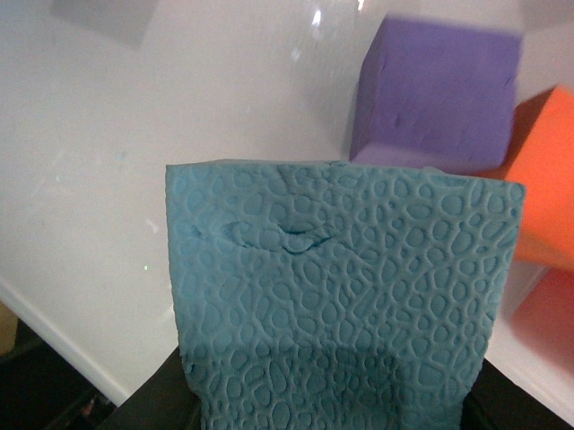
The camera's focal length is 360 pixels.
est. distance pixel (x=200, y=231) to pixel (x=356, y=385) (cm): 4.1
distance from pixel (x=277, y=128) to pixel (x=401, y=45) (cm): 9.1
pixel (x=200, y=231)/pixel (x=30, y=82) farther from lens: pixel (x=30, y=82)
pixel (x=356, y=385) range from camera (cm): 6.6
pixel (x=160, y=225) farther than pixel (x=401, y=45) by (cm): 7.5
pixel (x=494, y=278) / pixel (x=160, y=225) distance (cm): 19.8
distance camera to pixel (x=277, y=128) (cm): 22.0
